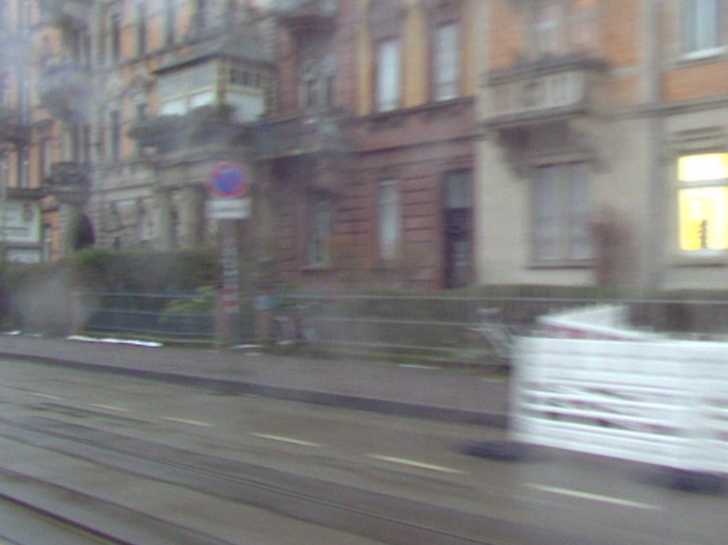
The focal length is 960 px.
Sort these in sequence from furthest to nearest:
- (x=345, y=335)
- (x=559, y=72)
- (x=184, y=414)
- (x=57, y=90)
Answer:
(x=57, y=90), (x=559, y=72), (x=345, y=335), (x=184, y=414)

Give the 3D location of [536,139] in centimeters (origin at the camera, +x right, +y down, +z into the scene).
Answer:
(401, -302, 2203)

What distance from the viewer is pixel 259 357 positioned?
61.7ft

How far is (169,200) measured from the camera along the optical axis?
32.6 meters

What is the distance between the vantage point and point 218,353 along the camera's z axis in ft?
64.7

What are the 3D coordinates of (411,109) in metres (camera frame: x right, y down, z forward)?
(1.29, -4.20, 25.72)

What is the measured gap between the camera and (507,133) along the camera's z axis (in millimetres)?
22155

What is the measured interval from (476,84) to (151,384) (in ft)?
37.8

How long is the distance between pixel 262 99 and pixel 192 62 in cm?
238

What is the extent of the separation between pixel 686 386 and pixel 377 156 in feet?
66.8

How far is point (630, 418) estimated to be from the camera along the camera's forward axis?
30.6ft

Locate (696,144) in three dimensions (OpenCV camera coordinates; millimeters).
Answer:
(6746, -2547, 18753)

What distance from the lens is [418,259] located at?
2118 cm

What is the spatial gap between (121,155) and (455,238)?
62.2 ft

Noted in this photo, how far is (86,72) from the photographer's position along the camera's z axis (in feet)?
135

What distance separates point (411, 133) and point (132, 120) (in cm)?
1633

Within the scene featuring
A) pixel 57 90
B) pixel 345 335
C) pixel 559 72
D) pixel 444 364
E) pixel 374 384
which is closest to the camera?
pixel 374 384

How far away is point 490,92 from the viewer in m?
21.9

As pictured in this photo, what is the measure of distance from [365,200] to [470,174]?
10.6ft

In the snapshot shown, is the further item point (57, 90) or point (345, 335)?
point (57, 90)

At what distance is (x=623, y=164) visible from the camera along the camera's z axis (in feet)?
65.5

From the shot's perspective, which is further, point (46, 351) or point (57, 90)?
point (57, 90)

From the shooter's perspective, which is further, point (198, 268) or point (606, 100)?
point (198, 268)
